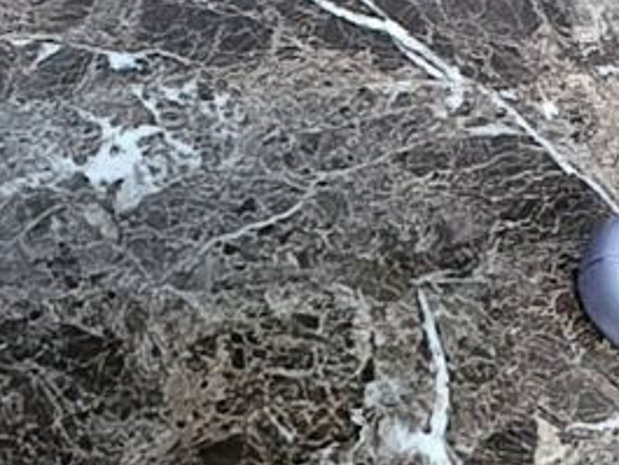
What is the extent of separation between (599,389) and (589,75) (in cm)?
13.0

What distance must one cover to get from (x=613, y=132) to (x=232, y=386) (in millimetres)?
185

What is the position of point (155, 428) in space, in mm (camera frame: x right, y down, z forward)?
(-39, 49, 195)

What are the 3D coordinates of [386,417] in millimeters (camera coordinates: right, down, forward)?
(22, 51, 217)

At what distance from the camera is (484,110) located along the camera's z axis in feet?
0.91

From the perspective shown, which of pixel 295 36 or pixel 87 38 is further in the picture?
pixel 295 36

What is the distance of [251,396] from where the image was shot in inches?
8.16

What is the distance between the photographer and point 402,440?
216mm

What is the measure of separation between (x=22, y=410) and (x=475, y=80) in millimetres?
190

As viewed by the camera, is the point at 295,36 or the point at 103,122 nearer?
the point at 103,122

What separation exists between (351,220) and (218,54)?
67 millimetres

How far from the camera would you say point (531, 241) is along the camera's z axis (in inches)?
10.27

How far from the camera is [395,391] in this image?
8.73 inches

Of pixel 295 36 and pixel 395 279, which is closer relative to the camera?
pixel 395 279

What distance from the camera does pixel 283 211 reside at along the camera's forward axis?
0.23 m

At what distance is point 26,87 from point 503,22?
0.18 meters

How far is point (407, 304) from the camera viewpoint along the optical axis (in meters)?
0.23

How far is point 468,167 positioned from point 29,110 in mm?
141

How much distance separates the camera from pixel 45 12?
0.23m

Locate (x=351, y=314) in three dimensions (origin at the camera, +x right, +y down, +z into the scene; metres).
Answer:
(0.012, 0.023, 0.227)

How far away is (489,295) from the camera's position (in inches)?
9.69
